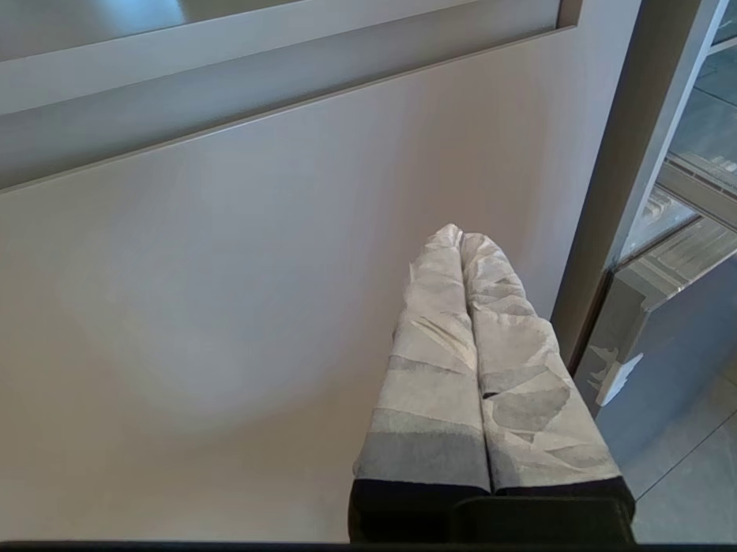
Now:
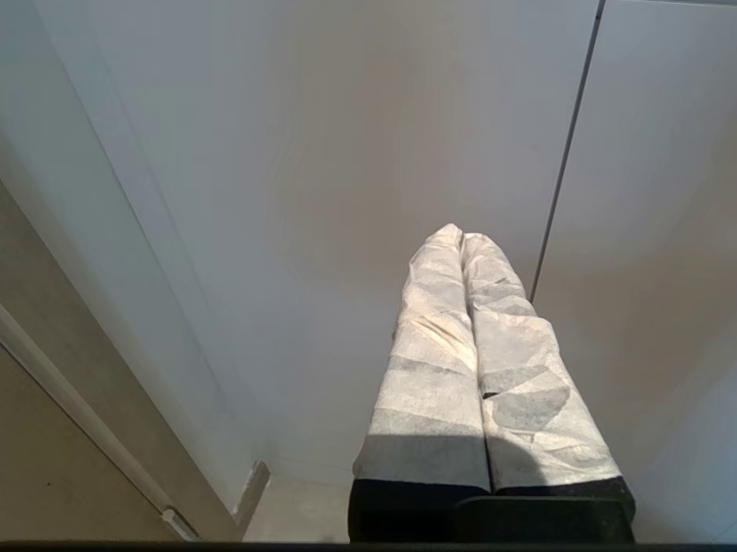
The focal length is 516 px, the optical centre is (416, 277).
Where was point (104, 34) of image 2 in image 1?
out of view
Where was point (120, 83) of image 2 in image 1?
out of view
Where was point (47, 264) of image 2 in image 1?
out of view
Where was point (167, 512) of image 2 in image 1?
out of view
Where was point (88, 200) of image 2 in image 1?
out of view
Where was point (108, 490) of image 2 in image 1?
out of view
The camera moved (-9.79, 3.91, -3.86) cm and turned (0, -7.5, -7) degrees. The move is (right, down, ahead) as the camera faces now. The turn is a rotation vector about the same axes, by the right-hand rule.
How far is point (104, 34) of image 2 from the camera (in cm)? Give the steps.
In image 1: out of view, so can't triangulate
Depth: about 57.4 cm
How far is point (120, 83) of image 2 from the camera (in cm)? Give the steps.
In image 1: out of view, so can't triangulate
Depth: about 61.6 cm
